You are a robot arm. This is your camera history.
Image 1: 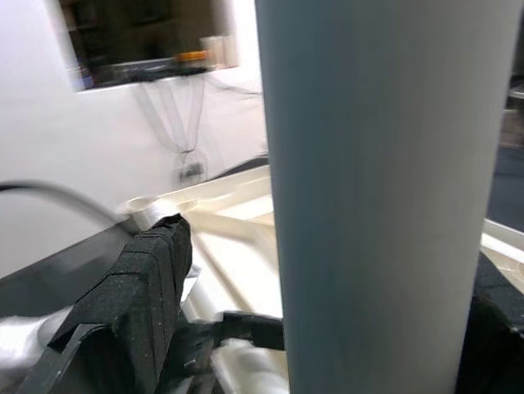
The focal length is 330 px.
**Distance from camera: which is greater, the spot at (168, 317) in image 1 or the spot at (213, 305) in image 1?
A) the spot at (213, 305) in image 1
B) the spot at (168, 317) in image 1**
A) the spot at (213, 305) in image 1

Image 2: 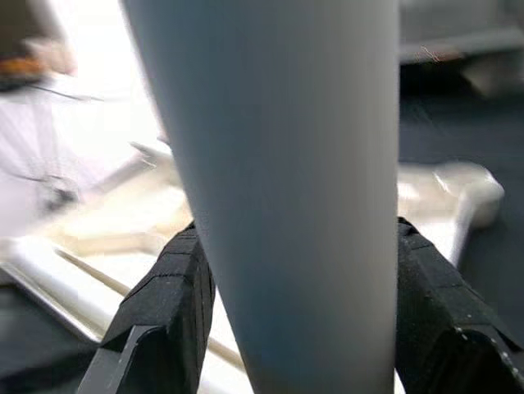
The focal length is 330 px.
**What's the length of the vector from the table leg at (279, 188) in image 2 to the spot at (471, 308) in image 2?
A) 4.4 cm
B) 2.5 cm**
A) 4.4 cm

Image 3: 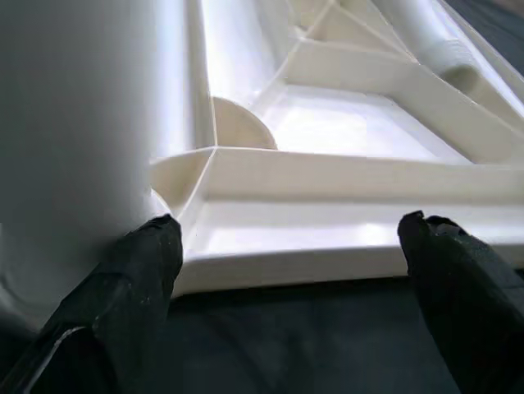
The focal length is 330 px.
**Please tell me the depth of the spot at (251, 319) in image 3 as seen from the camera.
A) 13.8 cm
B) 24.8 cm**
A) 13.8 cm

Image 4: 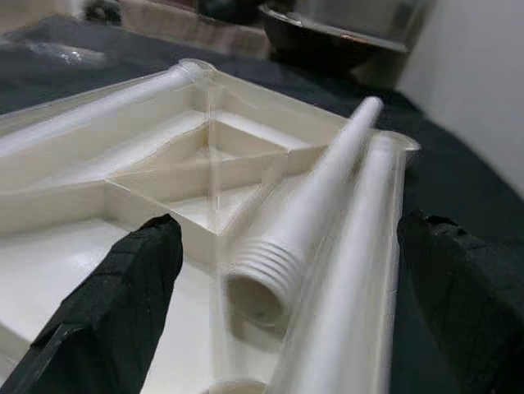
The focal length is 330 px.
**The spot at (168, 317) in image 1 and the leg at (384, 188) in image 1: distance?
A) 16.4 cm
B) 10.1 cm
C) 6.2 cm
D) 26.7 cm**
C) 6.2 cm

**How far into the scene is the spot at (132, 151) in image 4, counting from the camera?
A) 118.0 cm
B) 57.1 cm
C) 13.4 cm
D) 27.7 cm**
D) 27.7 cm

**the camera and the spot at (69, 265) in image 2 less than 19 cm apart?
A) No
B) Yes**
A) No

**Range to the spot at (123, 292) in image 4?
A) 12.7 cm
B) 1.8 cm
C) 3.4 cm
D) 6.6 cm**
D) 6.6 cm

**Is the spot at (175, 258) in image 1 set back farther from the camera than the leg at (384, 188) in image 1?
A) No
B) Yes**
B) Yes

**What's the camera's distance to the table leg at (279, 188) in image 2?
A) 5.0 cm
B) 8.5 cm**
A) 5.0 cm

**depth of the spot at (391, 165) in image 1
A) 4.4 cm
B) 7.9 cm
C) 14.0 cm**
A) 4.4 cm

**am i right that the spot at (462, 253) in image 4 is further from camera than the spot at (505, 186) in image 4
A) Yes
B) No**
B) No

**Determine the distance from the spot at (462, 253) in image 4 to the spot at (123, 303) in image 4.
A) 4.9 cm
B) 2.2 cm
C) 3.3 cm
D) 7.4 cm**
D) 7.4 cm

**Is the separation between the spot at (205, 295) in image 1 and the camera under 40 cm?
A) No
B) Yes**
B) Yes

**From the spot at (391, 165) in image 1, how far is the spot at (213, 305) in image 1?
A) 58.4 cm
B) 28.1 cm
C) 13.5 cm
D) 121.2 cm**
B) 28.1 cm

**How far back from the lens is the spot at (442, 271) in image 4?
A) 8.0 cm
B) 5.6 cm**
A) 8.0 cm

